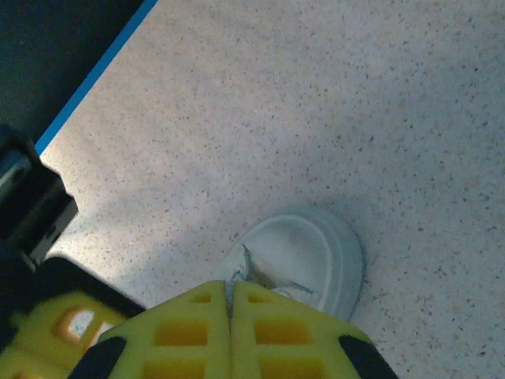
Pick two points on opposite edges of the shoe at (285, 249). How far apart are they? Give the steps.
Physical size ≈ 8.5 cm
Opposite edges: (244, 236), (362, 274)
Size in pixels = √((362 − 244)² + (274 − 236)²) = 124 px
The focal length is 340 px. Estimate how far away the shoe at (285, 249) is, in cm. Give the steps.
Depth = focal length × physical size ÷ size in pixels = 340 × 8.5 ÷ 124 = 23.3 cm
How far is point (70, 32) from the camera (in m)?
0.568
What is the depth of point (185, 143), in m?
0.394
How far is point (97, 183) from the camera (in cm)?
46.0
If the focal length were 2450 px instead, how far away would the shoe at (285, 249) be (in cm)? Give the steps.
Depth = focal length × physical size ÷ size in pixels = 2450 × 8.5 ÷ 124 = 167.9 cm
